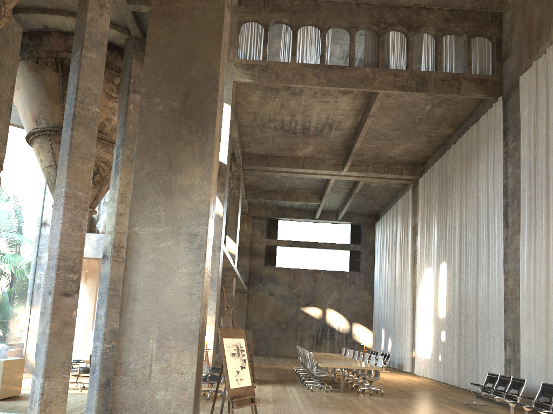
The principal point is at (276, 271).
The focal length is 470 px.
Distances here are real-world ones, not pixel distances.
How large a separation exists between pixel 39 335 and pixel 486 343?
39.7ft

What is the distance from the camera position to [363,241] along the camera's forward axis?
30538 millimetres

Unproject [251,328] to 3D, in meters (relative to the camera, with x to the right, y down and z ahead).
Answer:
(-1.54, 3.58, 29.75)

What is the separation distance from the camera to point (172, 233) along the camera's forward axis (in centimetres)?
643

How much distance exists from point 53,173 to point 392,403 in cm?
884

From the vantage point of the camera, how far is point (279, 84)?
14035 mm

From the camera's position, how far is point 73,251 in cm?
574

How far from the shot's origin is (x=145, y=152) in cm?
657

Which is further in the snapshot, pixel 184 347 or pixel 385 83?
pixel 385 83

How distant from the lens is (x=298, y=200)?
87.4 ft

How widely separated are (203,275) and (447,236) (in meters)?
13.2

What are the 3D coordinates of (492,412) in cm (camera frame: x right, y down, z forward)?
(487, 320, 1072)

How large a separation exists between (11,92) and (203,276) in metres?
4.70

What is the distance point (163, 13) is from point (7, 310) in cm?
4539

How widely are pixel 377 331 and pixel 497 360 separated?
47.5 ft

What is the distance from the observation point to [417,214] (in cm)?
2178

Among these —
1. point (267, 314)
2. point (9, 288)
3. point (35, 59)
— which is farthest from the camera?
point (9, 288)

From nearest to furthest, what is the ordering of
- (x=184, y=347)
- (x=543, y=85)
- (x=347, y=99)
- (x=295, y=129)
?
(x=184, y=347)
(x=543, y=85)
(x=347, y=99)
(x=295, y=129)

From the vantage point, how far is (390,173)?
21289 mm

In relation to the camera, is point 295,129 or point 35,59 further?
point 295,129

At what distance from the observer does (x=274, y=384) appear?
45.2ft

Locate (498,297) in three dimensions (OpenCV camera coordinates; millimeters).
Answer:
(6167, 729, 13171)
